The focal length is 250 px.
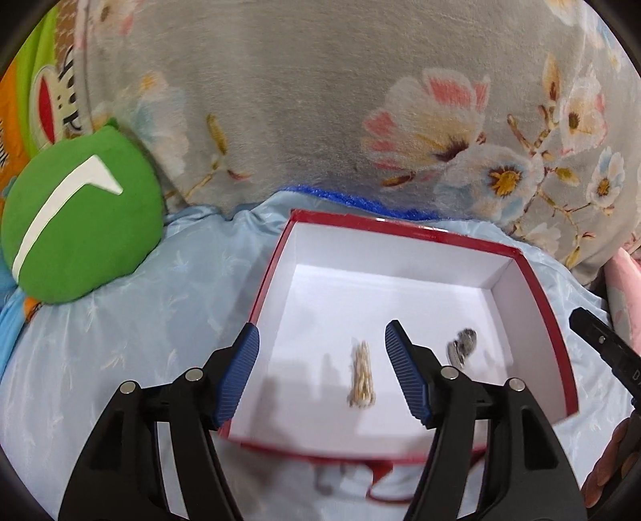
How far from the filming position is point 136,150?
1.029 ft

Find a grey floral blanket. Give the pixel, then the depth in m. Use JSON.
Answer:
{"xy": [320, 100], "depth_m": 0.280}

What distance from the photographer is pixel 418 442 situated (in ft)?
0.59

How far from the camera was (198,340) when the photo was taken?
0.24 m

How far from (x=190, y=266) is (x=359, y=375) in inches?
10.27

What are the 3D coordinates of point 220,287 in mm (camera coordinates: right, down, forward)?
(-127, 35, 295)

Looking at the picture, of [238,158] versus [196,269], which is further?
[238,158]

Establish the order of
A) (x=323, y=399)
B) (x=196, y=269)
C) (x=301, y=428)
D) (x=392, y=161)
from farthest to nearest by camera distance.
1. (x=392, y=161)
2. (x=196, y=269)
3. (x=323, y=399)
4. (x=301, y=428)

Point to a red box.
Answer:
(544, 320)

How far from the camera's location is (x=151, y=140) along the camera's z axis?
303 mm

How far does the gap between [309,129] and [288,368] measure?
0.31 metres

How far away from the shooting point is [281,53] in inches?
8.92

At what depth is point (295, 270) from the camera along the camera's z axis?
33.3 centimetres

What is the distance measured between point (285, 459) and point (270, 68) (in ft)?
1.42

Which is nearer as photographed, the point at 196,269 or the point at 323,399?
the point at 323,399

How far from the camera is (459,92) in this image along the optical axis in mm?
233

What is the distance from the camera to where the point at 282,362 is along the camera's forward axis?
9.36 inches

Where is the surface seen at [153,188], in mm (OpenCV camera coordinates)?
(-291, -125, 345)

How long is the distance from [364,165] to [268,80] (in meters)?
0.19

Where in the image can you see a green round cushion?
[80,224]
